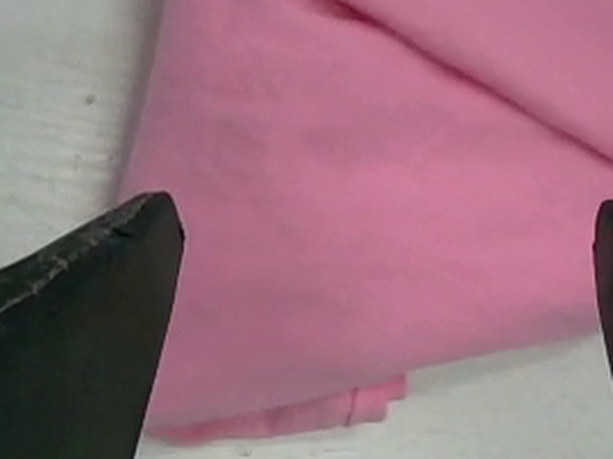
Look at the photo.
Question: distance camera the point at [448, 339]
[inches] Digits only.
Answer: 10.5

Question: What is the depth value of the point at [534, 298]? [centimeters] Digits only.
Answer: 27.4

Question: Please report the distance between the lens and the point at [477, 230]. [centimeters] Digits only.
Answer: 27.2

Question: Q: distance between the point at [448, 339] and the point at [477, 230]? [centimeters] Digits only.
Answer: 3.4

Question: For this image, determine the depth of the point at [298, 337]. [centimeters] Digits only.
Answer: 25.1

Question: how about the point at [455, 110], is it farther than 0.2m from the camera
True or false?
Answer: True

